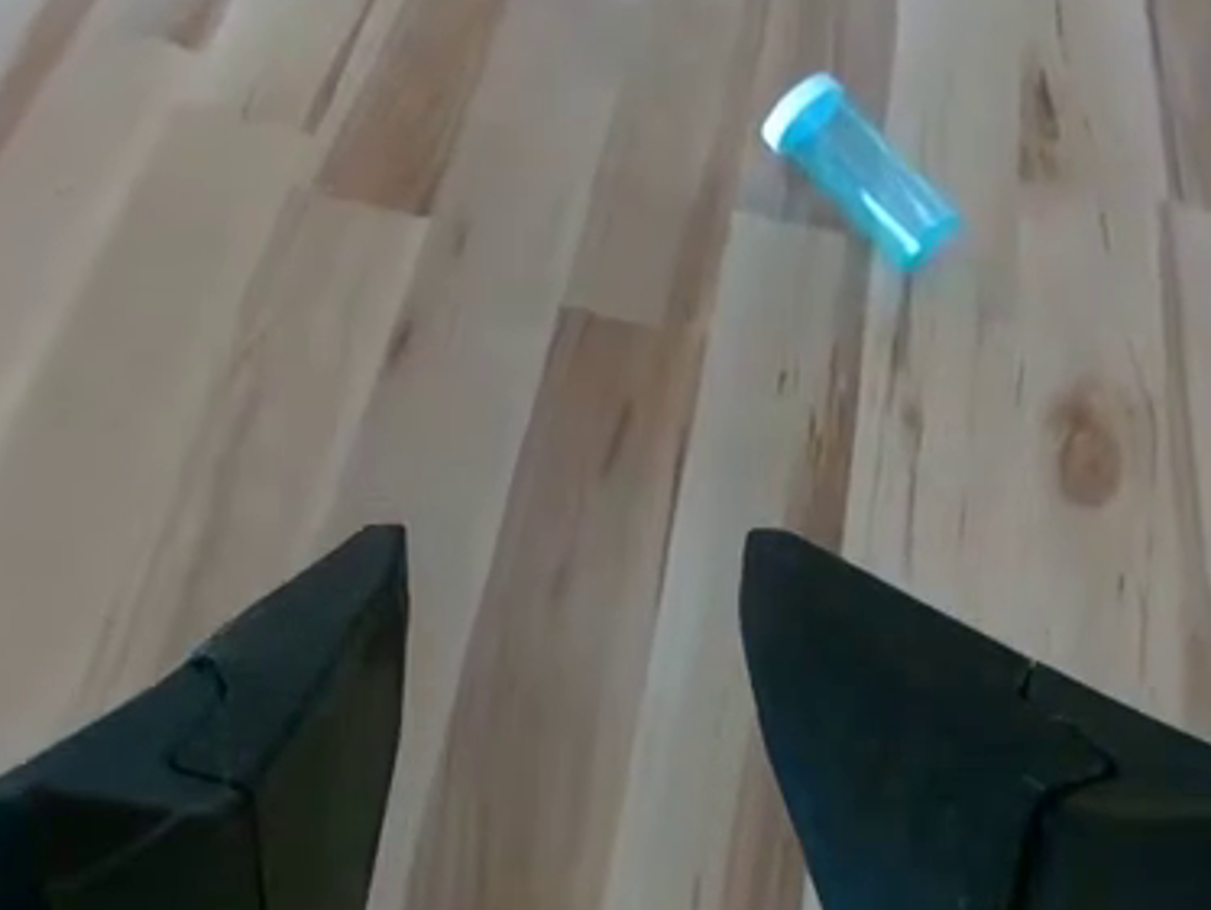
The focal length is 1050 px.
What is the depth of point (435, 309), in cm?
30.4
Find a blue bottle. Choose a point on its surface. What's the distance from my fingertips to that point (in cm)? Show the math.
Where the fingertips would meet: at (596, 580), depth ≈ 11.0 cm
Blue bottle: at (827, 140), depth ≈ 31.9 cm
Ahead = object depth - fingertip depth = 31.9 - 11.0 = 20.9 cm
Right of the fingertips ≈ 9.0 cm
Down from the fingertips ≈ -9.7 cm
Total distance = sqrt(ahead^2 + right^2 + down^2) = sqrt(20.9^2 + 9.0^2 + (-9.7)^2) = 24.7 cm
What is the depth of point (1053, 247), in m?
0.32
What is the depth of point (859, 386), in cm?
29.8
